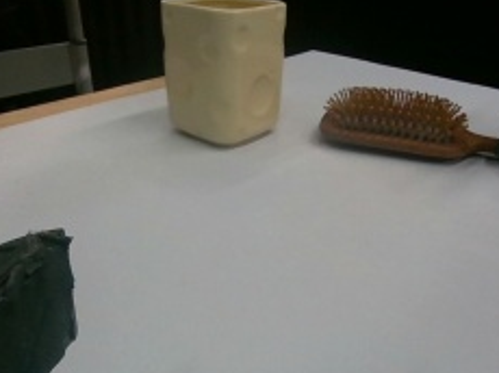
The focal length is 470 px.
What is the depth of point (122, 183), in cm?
34.5
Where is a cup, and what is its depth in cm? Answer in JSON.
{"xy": [224, 68], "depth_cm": 36.3}
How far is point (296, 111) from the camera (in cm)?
49.5
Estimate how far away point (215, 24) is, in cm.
34.7
